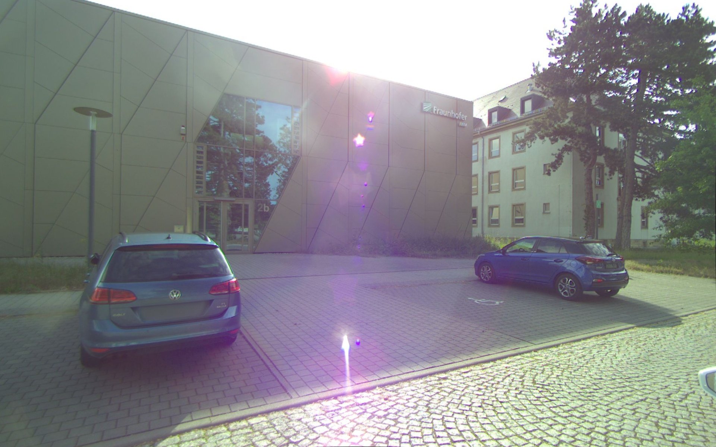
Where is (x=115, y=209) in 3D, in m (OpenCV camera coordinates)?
(-10.14, -0.67, 15.21)

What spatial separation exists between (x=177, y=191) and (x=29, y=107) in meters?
5.78

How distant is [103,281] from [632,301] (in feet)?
33.5

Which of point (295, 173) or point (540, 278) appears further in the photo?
point (295, 173)

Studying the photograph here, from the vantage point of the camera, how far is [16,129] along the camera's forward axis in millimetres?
13647

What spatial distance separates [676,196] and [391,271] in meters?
13.7

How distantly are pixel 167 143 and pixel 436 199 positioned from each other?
51.1 feet

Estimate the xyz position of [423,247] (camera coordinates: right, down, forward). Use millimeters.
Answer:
(3332, 1110, 19553)

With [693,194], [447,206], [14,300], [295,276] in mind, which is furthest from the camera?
[447,206]

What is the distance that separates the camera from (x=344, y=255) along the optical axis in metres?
16.7

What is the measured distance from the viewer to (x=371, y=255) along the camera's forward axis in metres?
17.1

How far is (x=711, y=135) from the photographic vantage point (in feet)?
51.9

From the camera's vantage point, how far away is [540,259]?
31.0 ft

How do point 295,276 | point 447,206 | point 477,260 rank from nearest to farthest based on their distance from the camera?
point 295,276 < point 477,260 < point 447,206

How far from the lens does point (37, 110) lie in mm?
13971

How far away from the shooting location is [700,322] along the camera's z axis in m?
6.42

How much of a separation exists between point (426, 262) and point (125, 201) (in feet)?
42.1

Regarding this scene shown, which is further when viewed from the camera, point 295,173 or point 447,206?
point 447,206

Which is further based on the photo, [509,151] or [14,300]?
[509,151]

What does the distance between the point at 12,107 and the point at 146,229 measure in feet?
20.2

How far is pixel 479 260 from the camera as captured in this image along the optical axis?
37.7ft

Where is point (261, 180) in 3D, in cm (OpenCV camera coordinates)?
(-1201, -538, 4464)

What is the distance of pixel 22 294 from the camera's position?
298 inches
